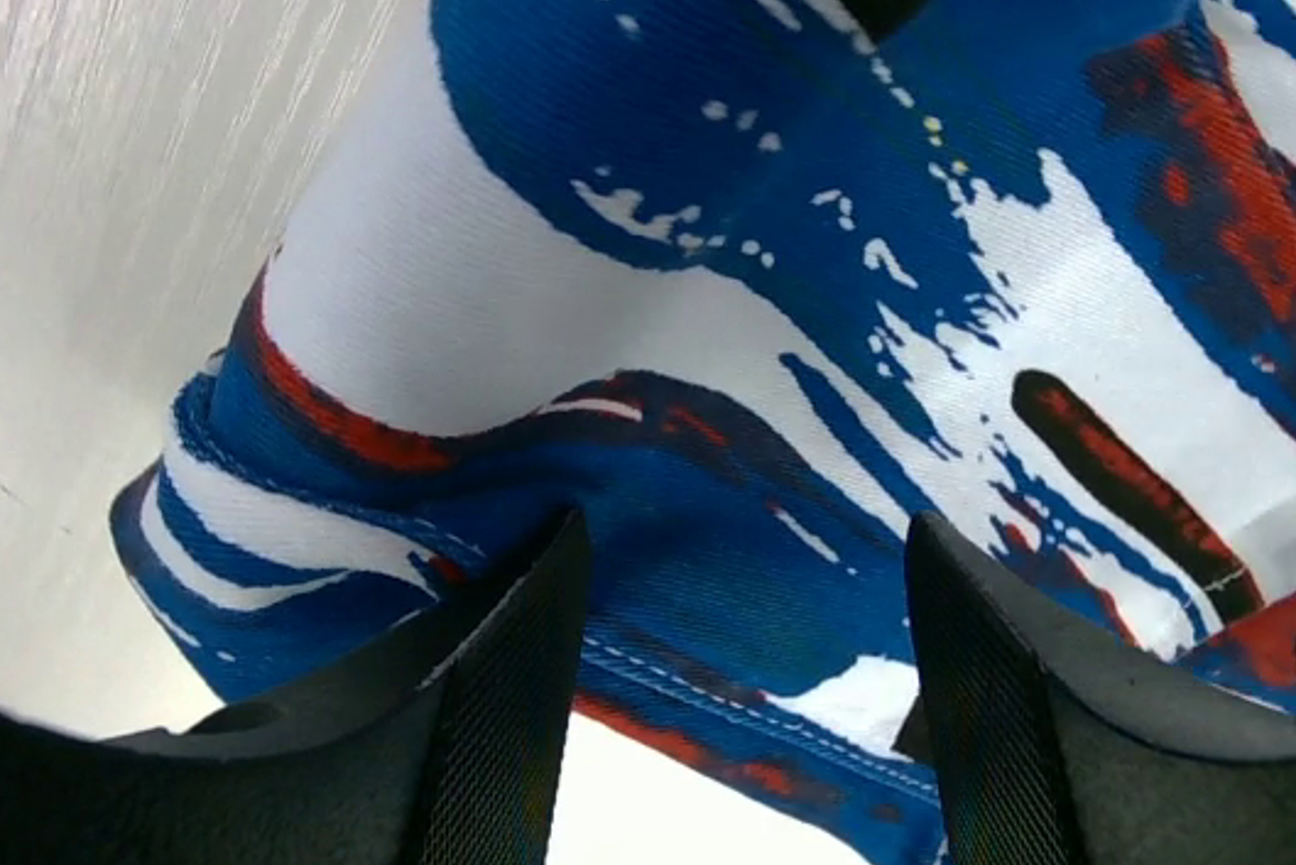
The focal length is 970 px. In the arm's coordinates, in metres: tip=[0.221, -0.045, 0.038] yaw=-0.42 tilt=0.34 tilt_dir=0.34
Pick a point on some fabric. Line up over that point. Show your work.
Fabric: at (1064, 189)
Where the gripper would land: (730, 500)
Gap right in the image ≈ 0.053 m
Gap up in the image ≈ 0.045 m
Image right, in the arm's axes = (cos(yaw), sin(yaw)) = (cos(-0.42), sin(-0.42)) = (0.913, -0.408)
Image up, in the arm's axes = (-sin(yaw), cos(yaw)) = (0.408, 0.913)
Move = gap right × image right + gap up × image up = 0.053 × (0.913, -0.408) + 0.045 × (0.408, 0.913) = (0.067, 0.019) m
Goal = tip + move = (0.221, -0.045) + (0.067, 0.019) = (0.288, -0.026) m
Length of the move = √(0.067² + 0.019²) = 0.070 m
Lined up before the move (within 0.02 m)? 0.070 ≥ 0.02, so no
